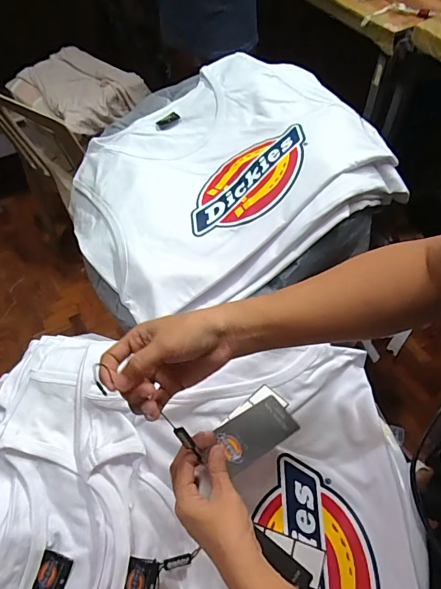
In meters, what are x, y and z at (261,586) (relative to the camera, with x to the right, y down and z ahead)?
(0.031, 0.221, 0.303)

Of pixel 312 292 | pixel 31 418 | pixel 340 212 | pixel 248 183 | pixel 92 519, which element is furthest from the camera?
pixel 248 183

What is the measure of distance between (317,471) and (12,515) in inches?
12.83

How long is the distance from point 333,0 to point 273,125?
0.473 meters

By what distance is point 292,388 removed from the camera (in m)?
0.475

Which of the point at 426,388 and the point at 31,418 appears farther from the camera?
the point at 426,388

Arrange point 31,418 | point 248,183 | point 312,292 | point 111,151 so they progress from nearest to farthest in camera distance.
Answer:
point 312,292 < point 31,418 < point 248,183 < point 111,151

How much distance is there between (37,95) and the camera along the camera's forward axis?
119.2cm

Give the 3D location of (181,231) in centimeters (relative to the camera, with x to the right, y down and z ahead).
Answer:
(-5.7, -9.3, 59.0)

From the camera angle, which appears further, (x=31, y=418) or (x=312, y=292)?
(x=31, y=418)

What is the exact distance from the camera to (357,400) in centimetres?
48.8

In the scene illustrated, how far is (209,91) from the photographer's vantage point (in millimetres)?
718

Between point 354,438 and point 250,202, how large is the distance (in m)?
0.345

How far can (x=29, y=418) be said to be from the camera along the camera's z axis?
1.515 ft

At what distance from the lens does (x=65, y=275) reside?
1.583 m

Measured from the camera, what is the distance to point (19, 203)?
1775 mm

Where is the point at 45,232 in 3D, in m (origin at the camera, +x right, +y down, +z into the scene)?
(-0.722, -0.256, 1.656)

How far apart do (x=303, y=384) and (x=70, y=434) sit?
0.913 feet

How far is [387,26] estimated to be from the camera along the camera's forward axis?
2.622ft

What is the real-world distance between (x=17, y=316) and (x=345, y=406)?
50.54 inches

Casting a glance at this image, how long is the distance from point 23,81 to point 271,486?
4.279 feet

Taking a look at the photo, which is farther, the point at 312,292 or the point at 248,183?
the point at 248,183

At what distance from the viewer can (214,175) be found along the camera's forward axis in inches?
25.49
